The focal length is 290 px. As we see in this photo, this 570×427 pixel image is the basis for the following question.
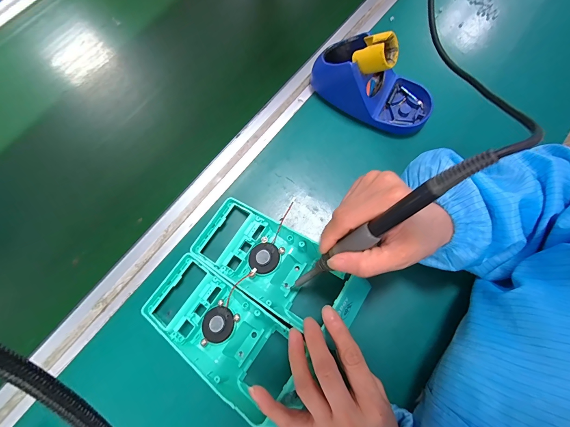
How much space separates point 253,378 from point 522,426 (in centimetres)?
22.3

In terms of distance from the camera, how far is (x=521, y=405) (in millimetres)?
180

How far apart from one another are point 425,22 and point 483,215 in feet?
1.31

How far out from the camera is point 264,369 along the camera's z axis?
31.2 cm

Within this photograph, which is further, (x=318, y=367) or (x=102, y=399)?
(x=102, y=399)

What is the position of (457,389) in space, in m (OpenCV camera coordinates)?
(0.131, 0.133, 0.219)

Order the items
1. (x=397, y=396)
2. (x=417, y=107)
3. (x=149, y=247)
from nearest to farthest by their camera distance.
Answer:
1. (x=397, y=396)
2. (x=149, y=247)
3. (x=417, y=107)

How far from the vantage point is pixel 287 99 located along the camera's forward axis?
1.292 ft

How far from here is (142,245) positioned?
0.34m

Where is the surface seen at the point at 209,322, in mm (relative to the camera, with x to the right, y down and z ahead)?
(-77, 111, 295)

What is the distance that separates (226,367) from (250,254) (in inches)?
4.55

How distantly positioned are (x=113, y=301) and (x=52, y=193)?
403mm

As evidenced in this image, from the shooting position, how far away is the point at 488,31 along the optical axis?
0.44m

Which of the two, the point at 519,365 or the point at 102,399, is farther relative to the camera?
the point at 102,399

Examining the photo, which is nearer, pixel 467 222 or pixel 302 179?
pixel 467 222

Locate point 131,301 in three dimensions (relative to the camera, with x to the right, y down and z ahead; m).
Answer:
(-0.169, 0.097, 0.319)

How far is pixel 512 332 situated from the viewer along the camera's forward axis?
0.21m

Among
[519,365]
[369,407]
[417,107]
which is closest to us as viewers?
[519,365]

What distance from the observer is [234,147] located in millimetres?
379

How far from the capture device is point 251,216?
32.9cm

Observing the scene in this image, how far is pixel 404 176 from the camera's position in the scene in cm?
29.1

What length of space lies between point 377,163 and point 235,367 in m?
0.29

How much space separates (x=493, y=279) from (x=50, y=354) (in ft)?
1.54
